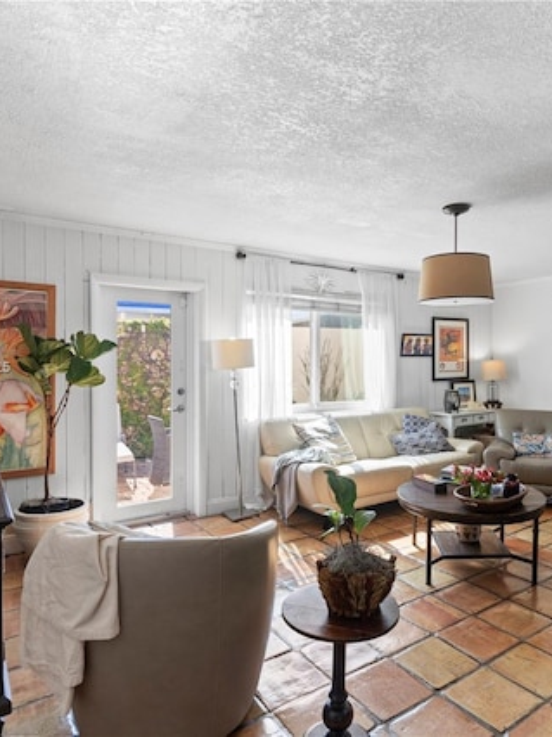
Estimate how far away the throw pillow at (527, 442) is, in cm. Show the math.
Edge pixels: (512, 442), (545, 442)
Actual size ≈ 34.1 cm
Size in the image = 545 - 512 = 33 px
Focal length ≈ 510 px
Distance = focal length · actual size / size in the image = 510 · 34.1 / 33 = 527.0 cm
